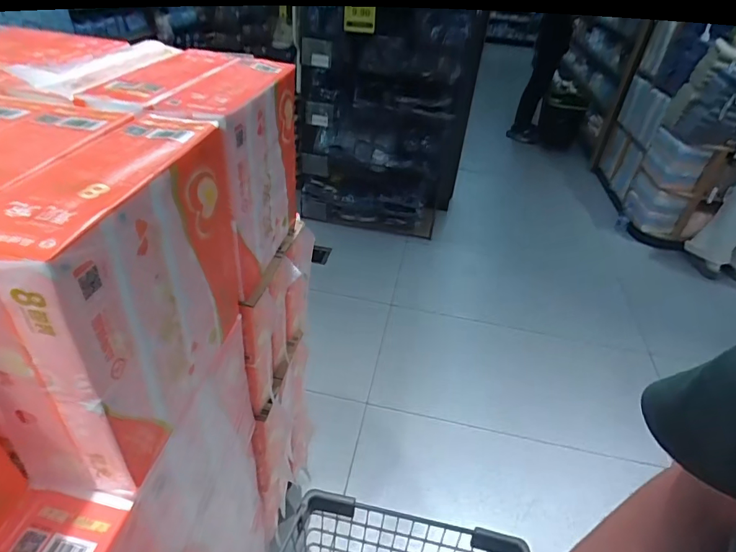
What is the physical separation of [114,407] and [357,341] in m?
1.760

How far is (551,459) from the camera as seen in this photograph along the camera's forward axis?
5.341ft

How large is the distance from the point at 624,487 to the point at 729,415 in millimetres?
1536

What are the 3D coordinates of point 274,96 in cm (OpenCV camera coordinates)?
(-13.7, -26.1, 65.3)

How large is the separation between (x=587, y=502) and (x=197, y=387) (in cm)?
145.4

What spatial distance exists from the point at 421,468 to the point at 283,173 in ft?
4.008

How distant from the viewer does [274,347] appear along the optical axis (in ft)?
2.915

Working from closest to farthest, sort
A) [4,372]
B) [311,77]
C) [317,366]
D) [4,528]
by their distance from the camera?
[4,372]
[4,528]
[317,366]
[311,77]

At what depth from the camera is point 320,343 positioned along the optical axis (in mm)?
2032

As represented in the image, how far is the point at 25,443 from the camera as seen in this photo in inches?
16.11

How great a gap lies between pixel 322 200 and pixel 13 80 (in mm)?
2159

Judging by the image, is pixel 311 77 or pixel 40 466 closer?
pixel 40 466

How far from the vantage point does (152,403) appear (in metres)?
0.453

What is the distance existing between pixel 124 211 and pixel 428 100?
6.825 feet

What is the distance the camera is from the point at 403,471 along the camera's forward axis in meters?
1.555

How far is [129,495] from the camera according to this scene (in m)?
0.452

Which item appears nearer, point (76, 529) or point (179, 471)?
point (76, 529)

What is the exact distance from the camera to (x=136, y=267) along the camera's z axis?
38.7 cm

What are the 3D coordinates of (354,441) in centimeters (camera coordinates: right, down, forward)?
(-5.1, 59.8, 162.6)

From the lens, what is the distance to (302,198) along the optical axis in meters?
2.637

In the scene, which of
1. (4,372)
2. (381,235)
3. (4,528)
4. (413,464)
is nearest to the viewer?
(4,372)

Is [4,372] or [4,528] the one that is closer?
[4,372]

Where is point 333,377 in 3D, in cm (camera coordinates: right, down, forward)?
(-14.3, 42.1, 186.8)
